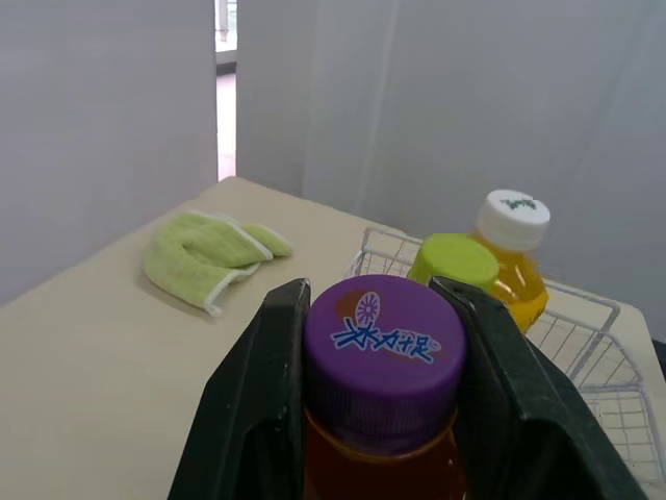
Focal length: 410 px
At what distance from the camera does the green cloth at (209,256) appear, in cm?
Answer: Estimated at 54.2 cm.
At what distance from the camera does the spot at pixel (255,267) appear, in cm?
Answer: Estimated at 56.3 cm.
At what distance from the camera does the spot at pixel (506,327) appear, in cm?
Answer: Estimated at 7.2 cm.
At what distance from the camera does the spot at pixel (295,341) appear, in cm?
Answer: Estimated at 6.9 cm.
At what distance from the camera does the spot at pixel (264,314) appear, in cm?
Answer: Estimated at 7.5 cm.
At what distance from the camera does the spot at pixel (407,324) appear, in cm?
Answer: Estimated at 7.5 cm.
